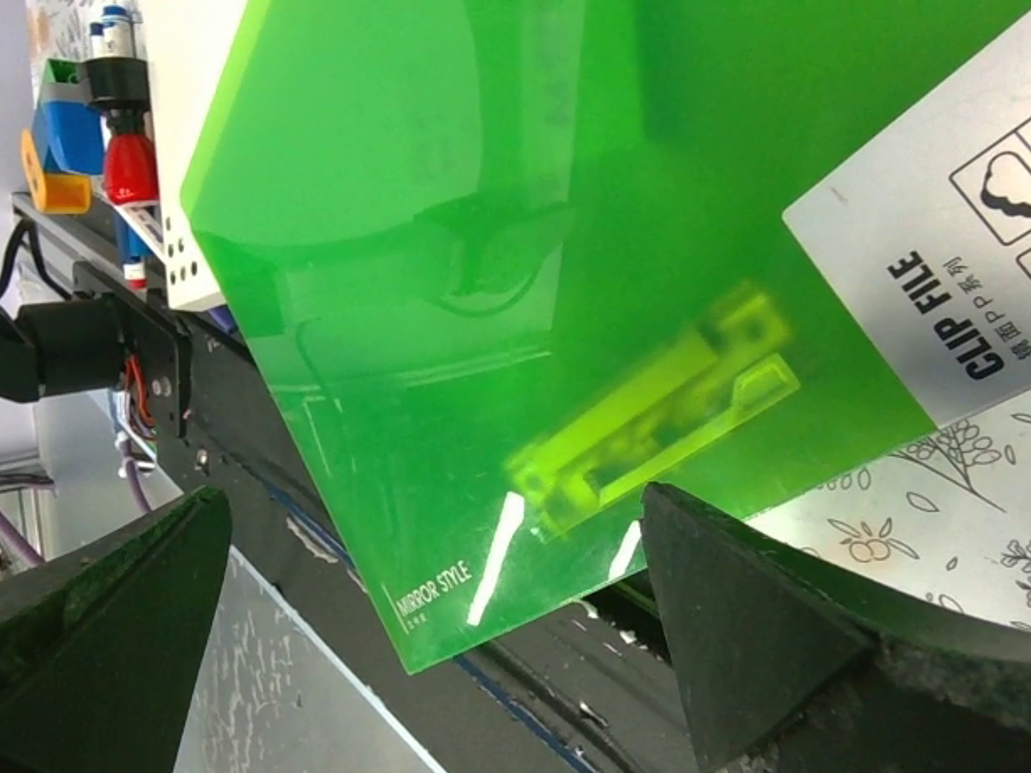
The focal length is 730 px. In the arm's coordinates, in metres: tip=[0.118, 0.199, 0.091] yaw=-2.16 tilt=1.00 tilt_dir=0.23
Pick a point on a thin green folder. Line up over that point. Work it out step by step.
Thin green folder: at (492, 184)
Where the gripper would land: (637, 433)
Gap right in the picture ~ -0.053 m
Gap up in the picture ~ 0.065 m
Picture right, in the arm's axes = (cos(yaw), sin(yaw)) = (cos(-2.16), sin(-2.16)) = (-0.556, -0.831)
Picture up, in the arm's axes = (-sin(yaw), cos(yaw)) = (0.831, -0.556)
Move = gap right * picture right + gap up * picture up = -0.053 * (-0.556, -0.831) + 0.065 * (0.831, -0.556) = (0.083, 0.008) m
Target = tip + move = (0.118, 0.199) + (0.083, 0.008) = (0.201, 0.207) m
Length of the move = sqrt(0.083**2 + 0.008**2) = 0.083 m
Lined up to begin with (within 0.02 m)? 0.083 >= 0.02, so no
